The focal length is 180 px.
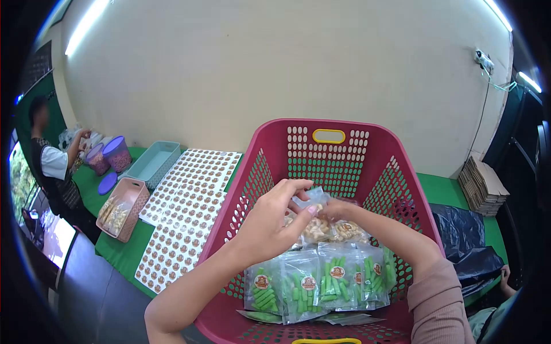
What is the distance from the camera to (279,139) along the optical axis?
538 mm

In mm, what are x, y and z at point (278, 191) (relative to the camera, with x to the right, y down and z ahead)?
(-2, 29, 202)

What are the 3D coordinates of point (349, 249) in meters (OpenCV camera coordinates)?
(0.177, 0.211, 0.388)

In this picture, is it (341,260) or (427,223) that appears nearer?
(427,223)

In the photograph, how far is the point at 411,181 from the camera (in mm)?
339

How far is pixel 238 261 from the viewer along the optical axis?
0.537 ft

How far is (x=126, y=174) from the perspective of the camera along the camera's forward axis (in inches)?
27.15

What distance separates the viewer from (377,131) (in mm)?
464

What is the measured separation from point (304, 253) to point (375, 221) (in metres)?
0.182

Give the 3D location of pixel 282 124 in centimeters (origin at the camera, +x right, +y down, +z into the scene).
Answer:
(0.8, -12.6, 52.2)

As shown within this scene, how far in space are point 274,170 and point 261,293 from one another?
374 mm

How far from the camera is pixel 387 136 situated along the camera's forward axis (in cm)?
43.9

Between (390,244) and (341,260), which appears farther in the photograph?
(341,260)

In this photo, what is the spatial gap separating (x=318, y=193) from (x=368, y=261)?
0.829 feet

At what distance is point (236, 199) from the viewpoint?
0.347 metres

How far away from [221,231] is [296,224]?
162mm

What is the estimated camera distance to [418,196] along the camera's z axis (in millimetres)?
301

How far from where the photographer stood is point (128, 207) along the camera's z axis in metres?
0.532

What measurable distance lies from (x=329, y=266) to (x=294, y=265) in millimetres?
83

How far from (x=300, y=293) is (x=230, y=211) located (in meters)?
0.228
